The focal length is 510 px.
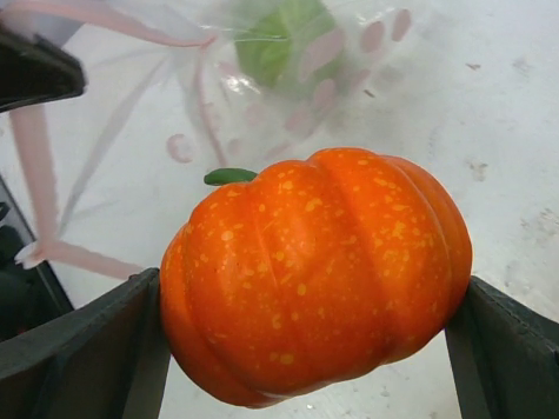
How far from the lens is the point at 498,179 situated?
15.02 inches

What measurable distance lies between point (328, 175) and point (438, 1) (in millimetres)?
414

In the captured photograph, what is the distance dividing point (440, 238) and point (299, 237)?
3.2 centimetres

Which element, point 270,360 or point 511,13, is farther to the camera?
point 511,13

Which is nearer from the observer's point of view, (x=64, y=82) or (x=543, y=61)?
(x=64, y=82)

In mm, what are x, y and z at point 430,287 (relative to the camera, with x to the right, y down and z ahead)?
(32, 17, 106)

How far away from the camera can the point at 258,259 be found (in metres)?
0.106

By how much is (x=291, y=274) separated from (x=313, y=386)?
0.091 ft

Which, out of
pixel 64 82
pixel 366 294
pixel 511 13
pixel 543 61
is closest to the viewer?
pixel 366 294

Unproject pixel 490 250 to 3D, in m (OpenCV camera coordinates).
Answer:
(0.156, 0.030, 0.366)

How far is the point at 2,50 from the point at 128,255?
0.311 m

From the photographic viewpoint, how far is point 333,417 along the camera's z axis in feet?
1.226

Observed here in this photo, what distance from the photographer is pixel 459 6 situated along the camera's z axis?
449 mm

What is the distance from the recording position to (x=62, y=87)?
24.4cm

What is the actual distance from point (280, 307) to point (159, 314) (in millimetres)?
42

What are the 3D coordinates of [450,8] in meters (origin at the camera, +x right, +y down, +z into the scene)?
(0.155, -0.181, 0.453)

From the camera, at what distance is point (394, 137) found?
0.432 meters

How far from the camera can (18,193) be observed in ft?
2.022

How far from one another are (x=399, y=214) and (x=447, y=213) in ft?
0.060

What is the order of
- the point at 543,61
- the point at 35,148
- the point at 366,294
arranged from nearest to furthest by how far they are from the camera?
the point at 366,294 < the point at 35,148 < the point at 543,61

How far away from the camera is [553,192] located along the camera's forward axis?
360mm

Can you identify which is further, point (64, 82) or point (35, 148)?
point (35, 148)

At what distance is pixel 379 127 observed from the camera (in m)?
0.442
